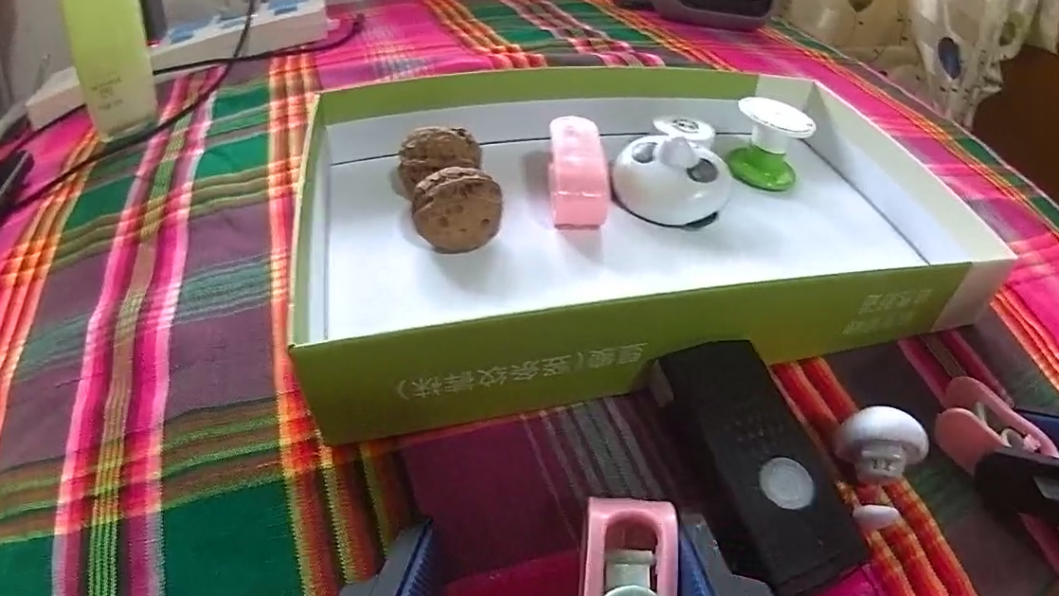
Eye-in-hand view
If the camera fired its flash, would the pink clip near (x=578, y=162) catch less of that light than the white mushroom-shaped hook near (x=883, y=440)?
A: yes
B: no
A: yes
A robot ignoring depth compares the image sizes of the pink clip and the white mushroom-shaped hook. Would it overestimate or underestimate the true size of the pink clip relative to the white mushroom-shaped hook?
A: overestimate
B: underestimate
B: underestimate
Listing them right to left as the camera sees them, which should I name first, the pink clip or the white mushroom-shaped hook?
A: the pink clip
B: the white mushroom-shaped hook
B: the white mushroom-shaped hook
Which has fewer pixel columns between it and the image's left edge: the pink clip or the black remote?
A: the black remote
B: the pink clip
B: the pink clip
